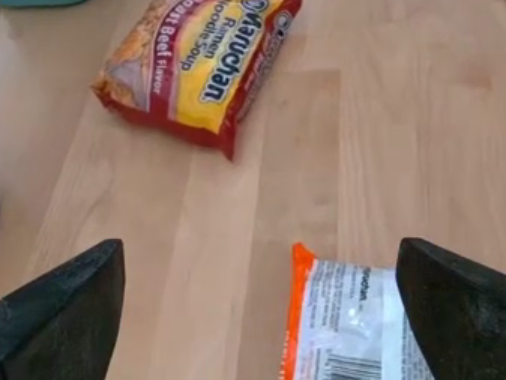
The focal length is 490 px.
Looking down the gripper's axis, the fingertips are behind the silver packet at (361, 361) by 0.07m.
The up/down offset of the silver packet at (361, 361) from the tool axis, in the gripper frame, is 0.08m down.
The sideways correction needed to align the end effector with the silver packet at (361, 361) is 0.05m right.
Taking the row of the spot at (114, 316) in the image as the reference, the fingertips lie above it.
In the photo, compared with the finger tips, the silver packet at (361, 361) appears lower.
